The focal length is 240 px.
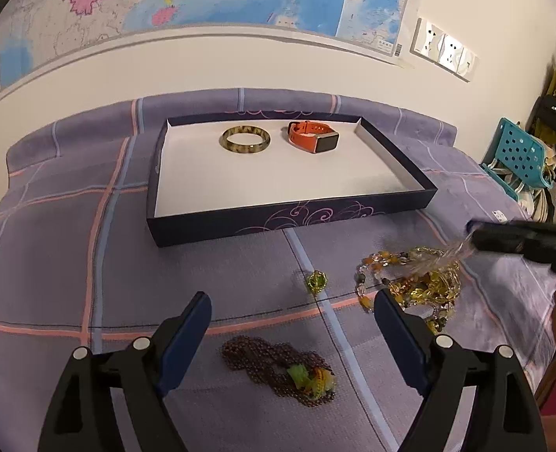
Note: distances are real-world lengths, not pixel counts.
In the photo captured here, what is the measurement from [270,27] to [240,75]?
94 millimetres

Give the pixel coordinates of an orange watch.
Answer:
(313, 136)

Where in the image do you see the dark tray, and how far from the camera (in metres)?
(290, 222), 0.201 metres

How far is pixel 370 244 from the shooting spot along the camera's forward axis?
0.678ft

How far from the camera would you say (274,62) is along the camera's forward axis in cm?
32.8

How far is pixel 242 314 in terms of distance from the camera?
0.489ft

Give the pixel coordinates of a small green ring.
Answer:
[316, 281]

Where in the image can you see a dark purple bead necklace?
(267,363)

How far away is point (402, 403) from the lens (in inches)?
4.35

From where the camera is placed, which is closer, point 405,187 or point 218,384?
point 218,384

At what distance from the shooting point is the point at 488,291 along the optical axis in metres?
0.177

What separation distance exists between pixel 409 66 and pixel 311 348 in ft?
1.772

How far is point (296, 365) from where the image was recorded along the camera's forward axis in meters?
0.128

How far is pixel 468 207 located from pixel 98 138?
1.933ft

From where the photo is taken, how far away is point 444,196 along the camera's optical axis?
287 mm

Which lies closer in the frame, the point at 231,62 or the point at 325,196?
the point at 325,196

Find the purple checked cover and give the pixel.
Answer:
(75, 249)

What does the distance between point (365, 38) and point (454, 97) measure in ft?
1.096

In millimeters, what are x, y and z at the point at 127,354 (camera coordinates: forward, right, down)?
(62, -52, 43)

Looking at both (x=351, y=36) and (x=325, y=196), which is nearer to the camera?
(x=325, y=196)

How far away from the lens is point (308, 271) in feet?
0.590

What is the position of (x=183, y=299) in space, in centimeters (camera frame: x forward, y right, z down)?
(14.9, -6.5, 4.9)

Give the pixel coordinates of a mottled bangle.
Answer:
(246, 139)
